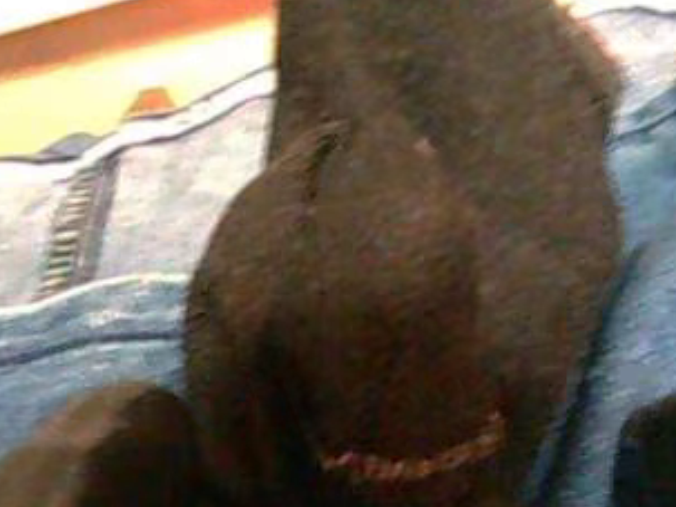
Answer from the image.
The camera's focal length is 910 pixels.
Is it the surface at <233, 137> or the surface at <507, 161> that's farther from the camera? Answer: Between the surface at <507, 161> and the surface at <233, 137>, the one that lies farther from the camera is the surface at <233, 137>.
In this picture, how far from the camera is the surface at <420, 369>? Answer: The surface at <420, 369> lies at roughly 8.1 centimeters from the camera.
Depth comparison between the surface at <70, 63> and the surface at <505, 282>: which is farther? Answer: Comparing the surface at <70, 63> with the surface at <505, 282>, the object at greater depth is the surface at <70, 63>.
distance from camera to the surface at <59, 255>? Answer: The surface at <59, 255> is at a depth of 16.7 centimeters.
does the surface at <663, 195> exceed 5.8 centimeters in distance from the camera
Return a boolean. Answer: true
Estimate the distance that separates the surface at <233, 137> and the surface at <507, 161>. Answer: A straight line from the surface at <233, 137> to the surface at <507, 161> would be 7.9 centimeters long.
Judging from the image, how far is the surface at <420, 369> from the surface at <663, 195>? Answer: The estimated distance from the surface at <663, 195> to the surface at <420, 369> is 6.0 centimeters.
